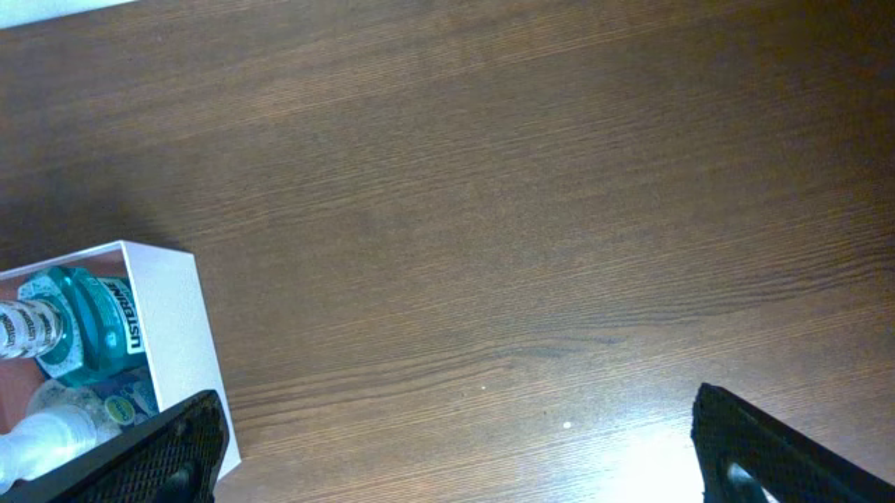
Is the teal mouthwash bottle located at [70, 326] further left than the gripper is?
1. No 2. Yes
2
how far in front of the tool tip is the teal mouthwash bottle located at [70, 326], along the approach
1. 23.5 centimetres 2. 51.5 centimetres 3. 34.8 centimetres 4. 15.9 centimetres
4
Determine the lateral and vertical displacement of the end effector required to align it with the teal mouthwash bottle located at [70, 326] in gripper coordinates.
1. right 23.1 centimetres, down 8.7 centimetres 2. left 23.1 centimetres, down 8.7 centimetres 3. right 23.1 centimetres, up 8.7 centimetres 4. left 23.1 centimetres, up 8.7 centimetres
2
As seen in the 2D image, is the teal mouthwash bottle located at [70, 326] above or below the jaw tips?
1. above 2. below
1
